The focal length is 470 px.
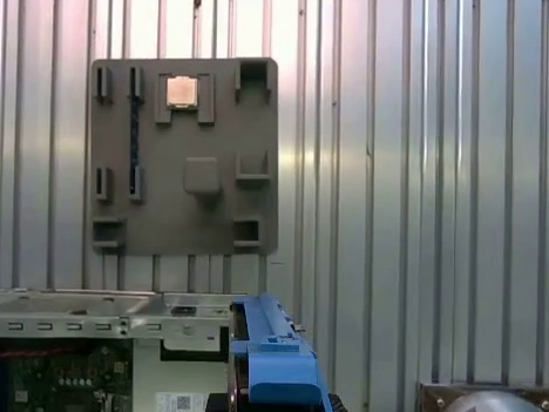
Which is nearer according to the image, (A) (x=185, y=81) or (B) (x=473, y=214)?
(A) (x=185, y=81)

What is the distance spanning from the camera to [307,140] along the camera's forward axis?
1.748 ft

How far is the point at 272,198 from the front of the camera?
519mm

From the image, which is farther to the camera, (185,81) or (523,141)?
(523,141)

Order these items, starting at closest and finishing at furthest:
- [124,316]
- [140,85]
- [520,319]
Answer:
[124,316] → [140,85] → [520,319]

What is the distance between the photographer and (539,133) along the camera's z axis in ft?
1.816

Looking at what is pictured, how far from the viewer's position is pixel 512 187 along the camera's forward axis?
0.547m

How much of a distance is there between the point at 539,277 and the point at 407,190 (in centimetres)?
17.9

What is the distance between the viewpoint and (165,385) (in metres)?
0.351

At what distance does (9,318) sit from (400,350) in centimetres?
40.0

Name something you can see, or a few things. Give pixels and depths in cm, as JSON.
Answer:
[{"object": "open computer case", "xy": [43, 312], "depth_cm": 35.2}, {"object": "bright blue bracket", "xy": [277, 411], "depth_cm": 11.4}]

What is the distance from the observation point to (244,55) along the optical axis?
1.750ft

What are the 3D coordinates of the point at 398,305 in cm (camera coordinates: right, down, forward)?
(13.8, 11.3, 52.7)

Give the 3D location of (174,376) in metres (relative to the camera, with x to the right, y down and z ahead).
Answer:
(-0.079, 0.133, 0.352)

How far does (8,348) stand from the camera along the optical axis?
46.8 centimetres

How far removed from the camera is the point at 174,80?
50.6 centimetres

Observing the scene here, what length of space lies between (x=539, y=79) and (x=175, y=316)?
1.600 feet

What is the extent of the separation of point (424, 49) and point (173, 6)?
11.39 inches
